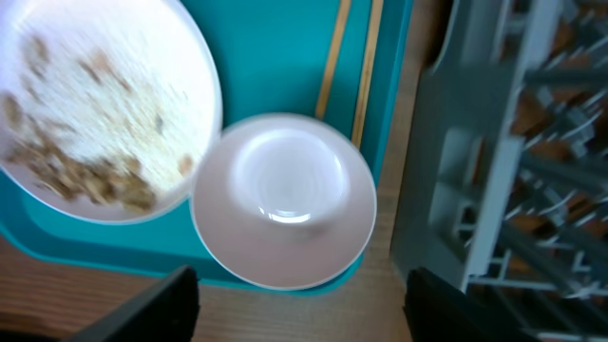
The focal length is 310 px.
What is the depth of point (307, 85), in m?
0.223
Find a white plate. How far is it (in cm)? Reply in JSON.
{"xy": [283, 200], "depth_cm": 24.0}
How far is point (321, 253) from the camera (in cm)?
22.3
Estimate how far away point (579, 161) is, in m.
0.216
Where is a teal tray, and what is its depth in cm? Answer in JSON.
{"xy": [267, 34], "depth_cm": 21.5}
